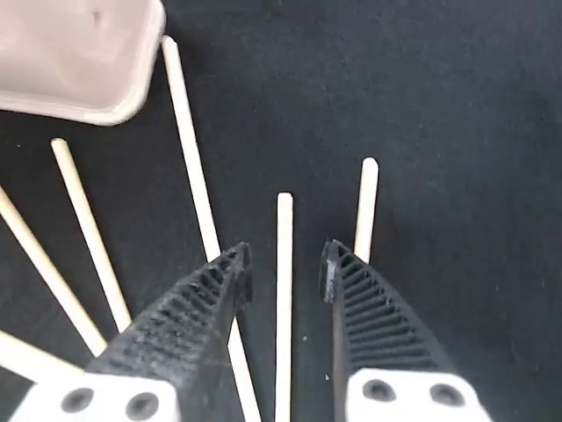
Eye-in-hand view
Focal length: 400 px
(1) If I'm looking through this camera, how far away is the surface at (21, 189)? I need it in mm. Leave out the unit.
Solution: 177
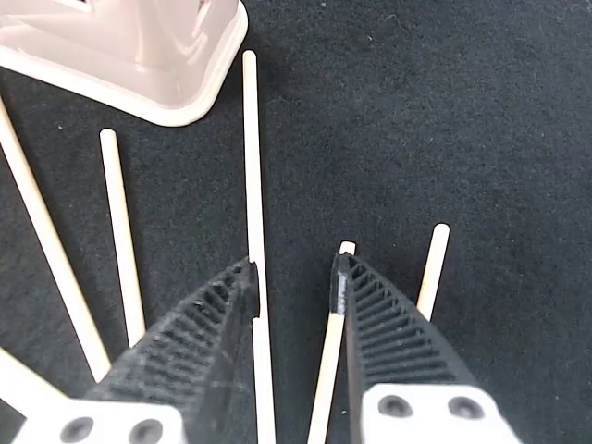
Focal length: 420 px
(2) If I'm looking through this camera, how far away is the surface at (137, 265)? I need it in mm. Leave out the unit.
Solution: 156
